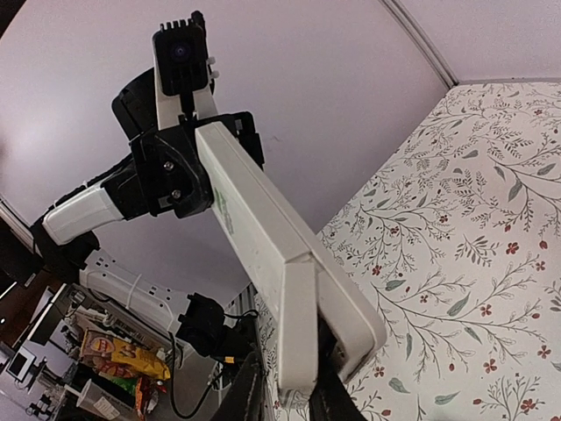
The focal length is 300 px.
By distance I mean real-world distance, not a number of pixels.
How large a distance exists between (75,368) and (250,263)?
147.27 inches

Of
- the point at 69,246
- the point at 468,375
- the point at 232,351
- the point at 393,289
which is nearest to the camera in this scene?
the point at 468,375

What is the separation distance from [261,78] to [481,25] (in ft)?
1.552

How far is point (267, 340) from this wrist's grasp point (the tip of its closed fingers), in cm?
45.7

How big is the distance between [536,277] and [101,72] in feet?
2.624

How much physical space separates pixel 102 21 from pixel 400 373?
81.4 cm

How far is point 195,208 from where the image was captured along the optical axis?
0.193 meters

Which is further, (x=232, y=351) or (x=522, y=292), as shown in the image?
(x=232, y=351)

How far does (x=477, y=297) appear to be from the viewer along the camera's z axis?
0.268 m

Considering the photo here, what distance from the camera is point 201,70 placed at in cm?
19.5

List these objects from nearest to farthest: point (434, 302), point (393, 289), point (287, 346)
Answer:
point (287, 346) → point (434, 302) → point (393, 289)

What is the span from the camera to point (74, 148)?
0.554m

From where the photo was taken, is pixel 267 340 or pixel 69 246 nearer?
pixel 69 246

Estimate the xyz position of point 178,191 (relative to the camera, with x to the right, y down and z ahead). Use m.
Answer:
(-0.073, -0.012, 0.204)

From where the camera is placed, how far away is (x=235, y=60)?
568 millimetres

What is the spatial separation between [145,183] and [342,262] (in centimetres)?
38.0

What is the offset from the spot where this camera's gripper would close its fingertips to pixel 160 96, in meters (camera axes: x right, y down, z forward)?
(-0.092, -0.136, 0.107)

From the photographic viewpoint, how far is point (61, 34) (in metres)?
0.468

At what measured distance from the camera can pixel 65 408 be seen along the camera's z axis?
196.2 cm

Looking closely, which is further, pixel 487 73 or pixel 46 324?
pixel 46 324

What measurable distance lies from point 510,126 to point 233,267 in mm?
649

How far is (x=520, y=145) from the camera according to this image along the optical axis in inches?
13.35

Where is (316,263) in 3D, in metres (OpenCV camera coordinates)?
(0.011, 0.016, 0.089)

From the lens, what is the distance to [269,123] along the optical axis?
2.031 feet

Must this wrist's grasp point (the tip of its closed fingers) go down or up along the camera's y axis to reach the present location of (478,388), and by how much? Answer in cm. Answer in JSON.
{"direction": "down", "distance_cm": 11.4}

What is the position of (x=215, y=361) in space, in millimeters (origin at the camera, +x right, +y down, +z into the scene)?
(-144, 330, 581)

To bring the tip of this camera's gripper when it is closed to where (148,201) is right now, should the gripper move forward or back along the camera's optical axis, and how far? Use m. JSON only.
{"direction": "forward", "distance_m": 0.129}
